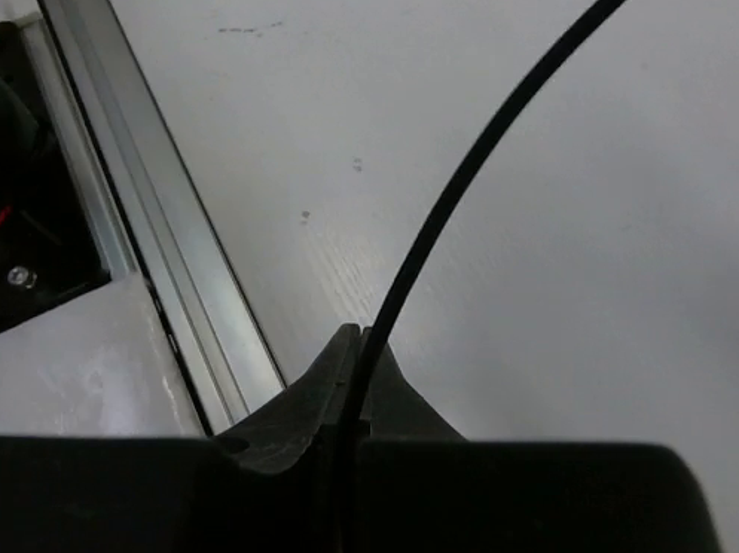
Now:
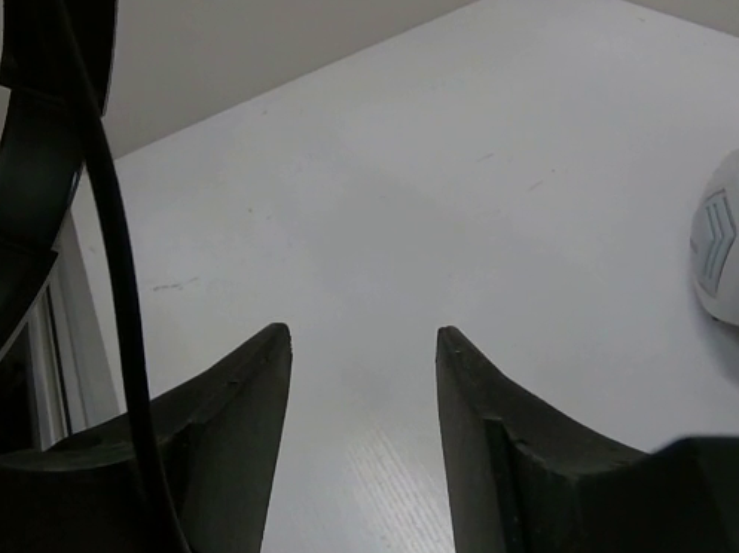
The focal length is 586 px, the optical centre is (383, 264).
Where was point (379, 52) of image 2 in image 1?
out of view
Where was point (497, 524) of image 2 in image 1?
on the gripper
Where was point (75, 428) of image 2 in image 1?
[139, 218]
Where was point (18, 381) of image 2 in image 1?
[45, 145]
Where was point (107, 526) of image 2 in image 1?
on the gripper
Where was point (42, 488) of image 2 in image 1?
on the gripper
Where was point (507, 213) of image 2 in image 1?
out of view
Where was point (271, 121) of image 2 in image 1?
out of view
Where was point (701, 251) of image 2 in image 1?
out of view
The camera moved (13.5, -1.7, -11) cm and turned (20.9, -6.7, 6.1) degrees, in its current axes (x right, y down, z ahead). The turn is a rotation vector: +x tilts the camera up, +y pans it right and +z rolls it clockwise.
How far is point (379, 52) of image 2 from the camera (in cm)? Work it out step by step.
In image 1: out of view, so can't triangulate
Estimated depth ≈ 74.4 cm
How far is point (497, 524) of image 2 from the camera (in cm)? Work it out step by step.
In image 1: it moves with the camera, so can't triangulate
Estimated depth ≈ 7.4 cm
